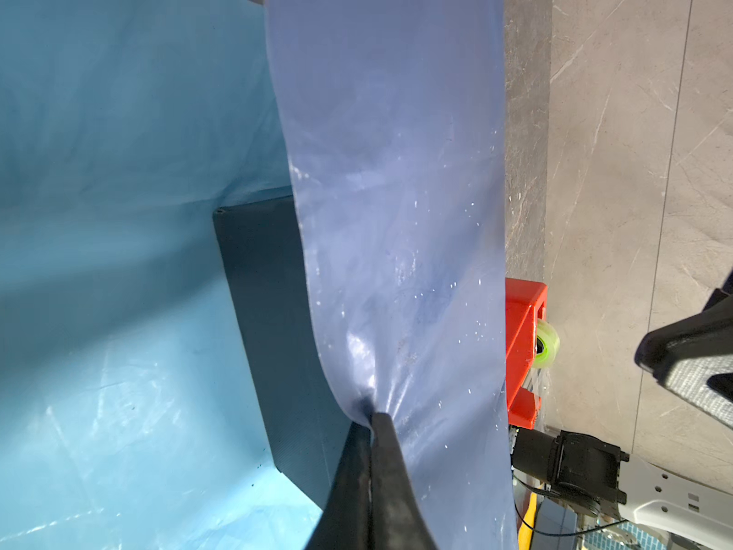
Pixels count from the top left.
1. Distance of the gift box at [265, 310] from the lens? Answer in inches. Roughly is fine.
5 in
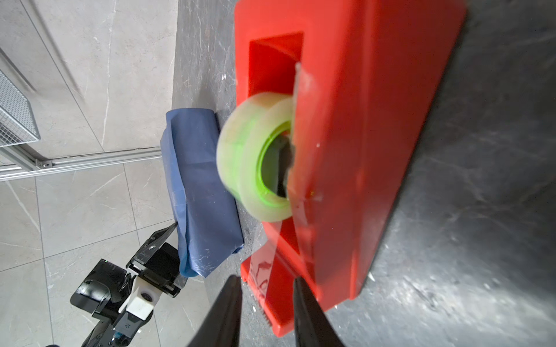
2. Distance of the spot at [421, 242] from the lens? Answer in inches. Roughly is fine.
4 in
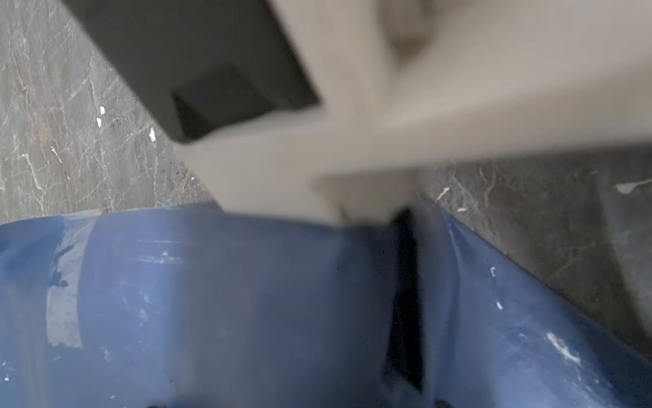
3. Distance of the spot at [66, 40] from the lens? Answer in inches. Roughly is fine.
10 in
